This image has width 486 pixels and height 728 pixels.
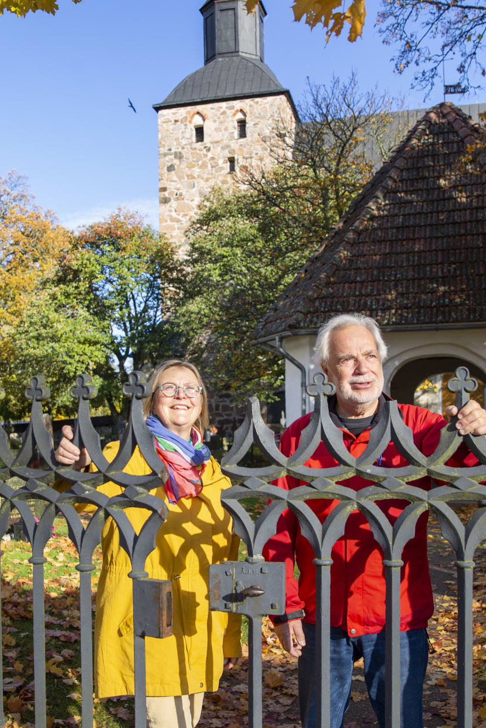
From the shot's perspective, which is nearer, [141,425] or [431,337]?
[141,425]

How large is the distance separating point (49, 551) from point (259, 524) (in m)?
7.19

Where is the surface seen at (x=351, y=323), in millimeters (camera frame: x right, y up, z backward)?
(370, 136, -2586)

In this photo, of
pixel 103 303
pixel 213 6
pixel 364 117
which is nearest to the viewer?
pixel 364 117

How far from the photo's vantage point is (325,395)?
1.84 meters

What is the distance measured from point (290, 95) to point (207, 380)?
58.2 ft

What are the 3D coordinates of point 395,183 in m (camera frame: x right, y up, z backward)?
(2.68, 3.15, -13.46)

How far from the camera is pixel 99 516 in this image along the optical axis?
201 centimetres

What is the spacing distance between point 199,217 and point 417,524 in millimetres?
30610

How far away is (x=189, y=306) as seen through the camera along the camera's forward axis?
2779 centimetres

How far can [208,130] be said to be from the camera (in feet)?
122

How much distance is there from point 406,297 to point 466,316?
3.29ft

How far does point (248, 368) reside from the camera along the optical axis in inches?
773

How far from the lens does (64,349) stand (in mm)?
29701

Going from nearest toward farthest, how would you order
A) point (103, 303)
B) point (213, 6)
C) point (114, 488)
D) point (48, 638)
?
1. point (114, 488)
2. point (48, 638)
3. point (103, 303)
4. point (213, 6)

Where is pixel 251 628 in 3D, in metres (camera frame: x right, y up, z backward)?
(0.02, -0.69, -1.90)

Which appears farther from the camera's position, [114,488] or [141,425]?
[114,488]

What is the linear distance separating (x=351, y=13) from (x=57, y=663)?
397cm

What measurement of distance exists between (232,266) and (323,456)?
72.7ft

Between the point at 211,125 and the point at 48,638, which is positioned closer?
the point at 48,638

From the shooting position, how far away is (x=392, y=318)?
12198 mm

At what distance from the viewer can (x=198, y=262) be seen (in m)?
29.9

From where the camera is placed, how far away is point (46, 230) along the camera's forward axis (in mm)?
37060
